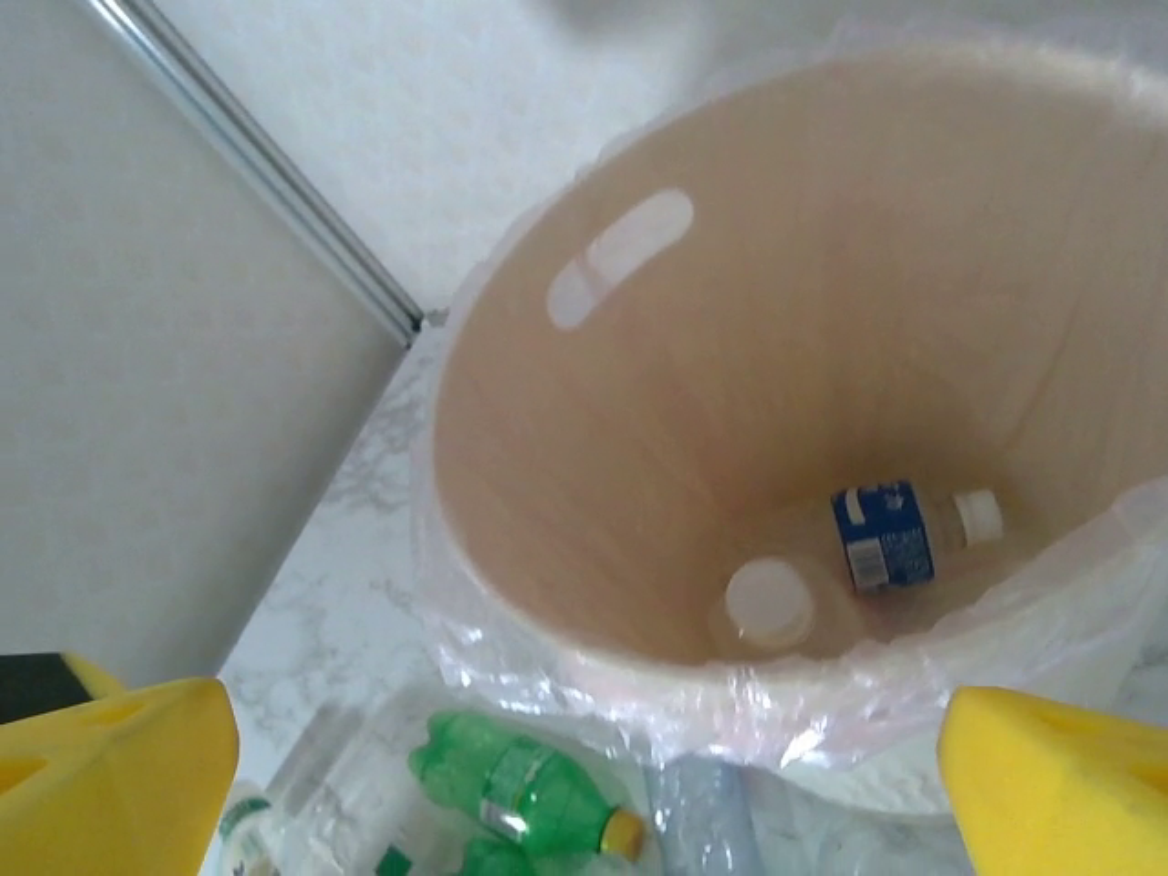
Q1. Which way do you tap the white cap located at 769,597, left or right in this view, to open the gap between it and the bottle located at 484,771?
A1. right

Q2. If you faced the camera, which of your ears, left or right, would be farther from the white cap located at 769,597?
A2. right

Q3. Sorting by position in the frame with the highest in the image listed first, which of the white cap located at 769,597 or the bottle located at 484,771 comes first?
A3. the white cap

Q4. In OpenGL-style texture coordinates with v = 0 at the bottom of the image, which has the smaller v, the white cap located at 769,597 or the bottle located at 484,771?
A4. the bottle

